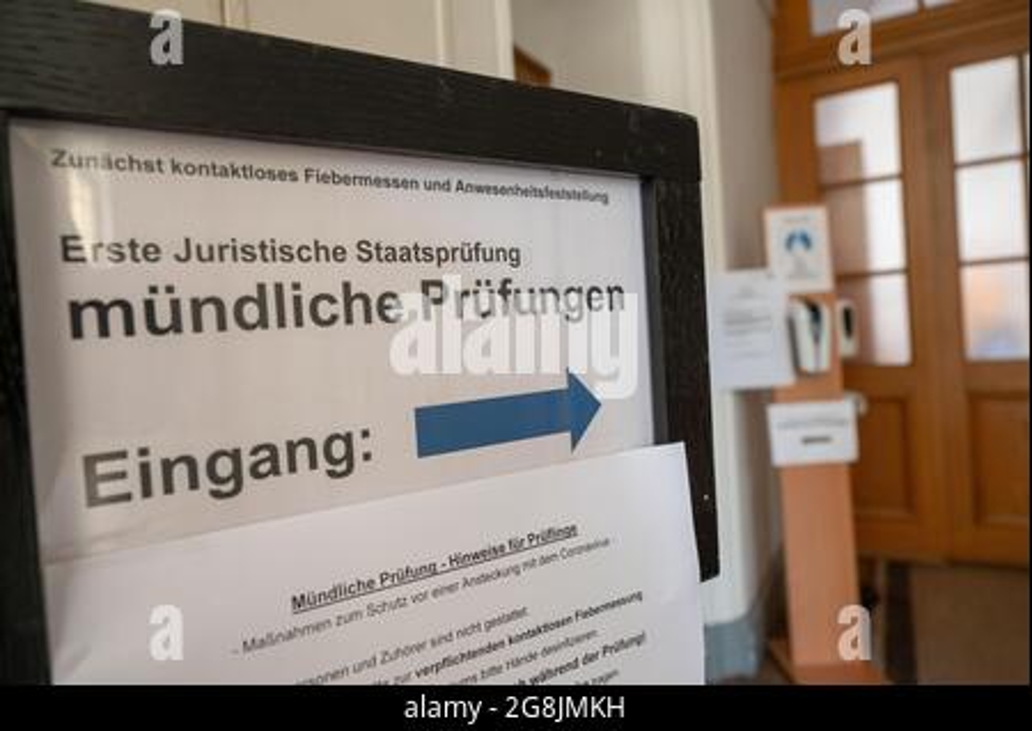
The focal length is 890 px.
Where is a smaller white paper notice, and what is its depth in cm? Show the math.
Position in the image: (409, 587)
Edges: (51, 624), (693, 560)
Span in the image = √((693 − 51)² + (624 − 560)²) = 645 px
Actual span ≈ 20.5 cm
Depth = focal length × actual span ÷ span in the image = 890 × 20.5 ÷ 645 = 28.3 cm
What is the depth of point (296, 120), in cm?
27.1
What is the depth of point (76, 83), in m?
0.256
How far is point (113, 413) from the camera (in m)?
0.262
